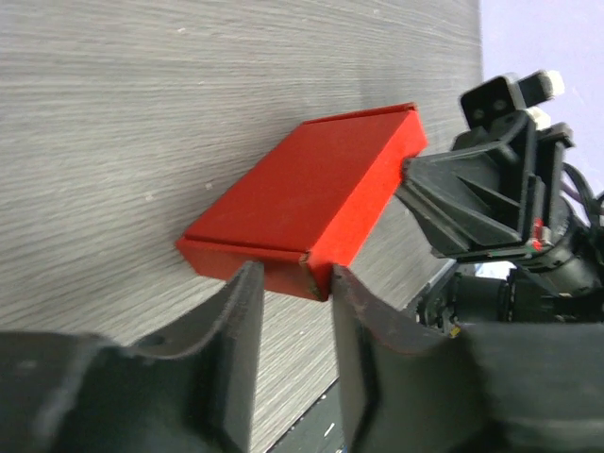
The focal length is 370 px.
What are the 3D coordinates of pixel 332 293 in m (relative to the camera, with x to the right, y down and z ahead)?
(0.011, 0.024, 0.136)

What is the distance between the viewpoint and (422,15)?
0.416 metres

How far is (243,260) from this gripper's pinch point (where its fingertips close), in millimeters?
24

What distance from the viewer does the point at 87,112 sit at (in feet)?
0.493

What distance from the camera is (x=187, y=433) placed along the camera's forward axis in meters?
0.064

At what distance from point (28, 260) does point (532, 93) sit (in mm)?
328

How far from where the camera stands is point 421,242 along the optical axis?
425 mm

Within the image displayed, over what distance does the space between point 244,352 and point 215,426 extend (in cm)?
3.6

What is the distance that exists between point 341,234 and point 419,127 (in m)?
0.096

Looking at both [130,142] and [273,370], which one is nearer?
[130,142]

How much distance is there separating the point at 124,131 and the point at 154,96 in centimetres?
2.4

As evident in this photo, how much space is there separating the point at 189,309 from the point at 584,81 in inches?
26.71

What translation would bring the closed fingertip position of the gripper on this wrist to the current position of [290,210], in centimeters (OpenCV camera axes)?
(-0.2, -2.6, 1.5)

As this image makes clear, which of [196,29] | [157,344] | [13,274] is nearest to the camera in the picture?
[157,344]

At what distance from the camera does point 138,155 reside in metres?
0.167

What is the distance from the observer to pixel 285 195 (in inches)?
6.96

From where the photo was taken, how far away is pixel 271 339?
0.237 m

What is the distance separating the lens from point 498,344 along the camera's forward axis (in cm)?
3.3

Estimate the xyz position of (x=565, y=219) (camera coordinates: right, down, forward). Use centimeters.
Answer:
(17.9, -0.6, 25.0)

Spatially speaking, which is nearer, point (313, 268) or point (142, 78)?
point (313, 268)

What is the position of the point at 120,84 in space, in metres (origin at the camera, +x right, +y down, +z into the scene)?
(-0.080, -0.063, 0.160)

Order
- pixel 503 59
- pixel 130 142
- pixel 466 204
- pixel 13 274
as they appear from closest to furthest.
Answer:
pixel 13 274 → pixel 130 142 → pixel 466 204 → pixel 503 59

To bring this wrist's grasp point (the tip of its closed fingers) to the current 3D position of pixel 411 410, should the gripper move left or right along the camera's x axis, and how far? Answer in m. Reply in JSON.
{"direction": "right", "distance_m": 0.020}

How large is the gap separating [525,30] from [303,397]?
0.657m

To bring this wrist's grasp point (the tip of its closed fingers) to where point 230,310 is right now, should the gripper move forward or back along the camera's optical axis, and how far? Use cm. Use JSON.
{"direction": "back", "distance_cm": 5.3}

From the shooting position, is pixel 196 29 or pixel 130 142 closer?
pixel 130 142

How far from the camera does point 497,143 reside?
0.223m
